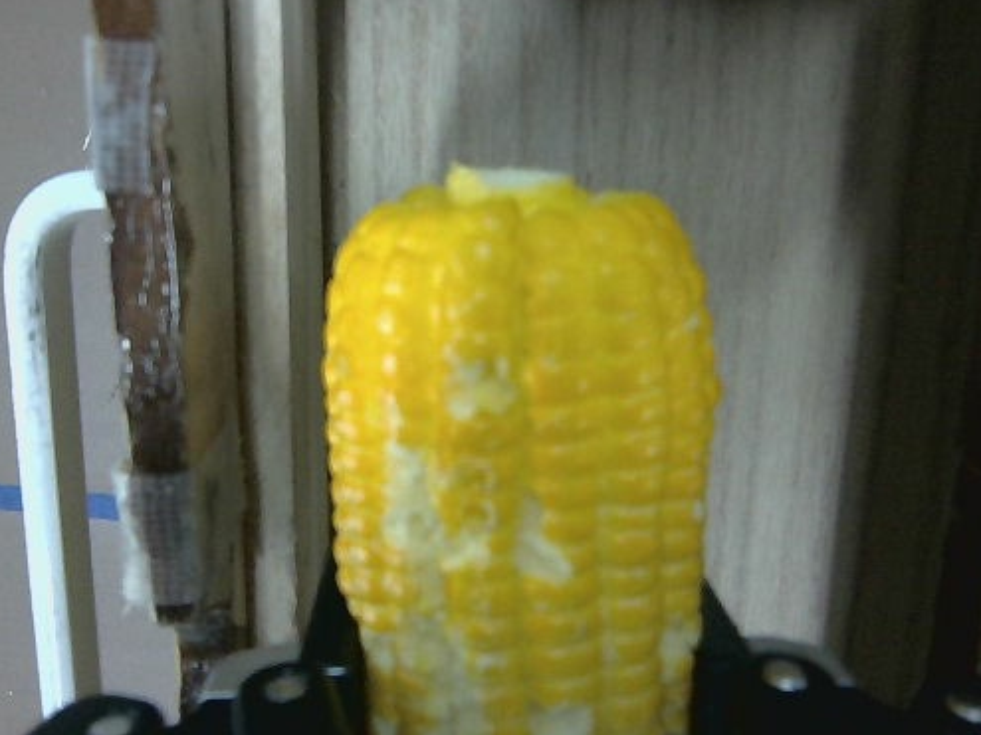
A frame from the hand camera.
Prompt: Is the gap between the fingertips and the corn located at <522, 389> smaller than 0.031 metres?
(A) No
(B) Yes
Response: (A)

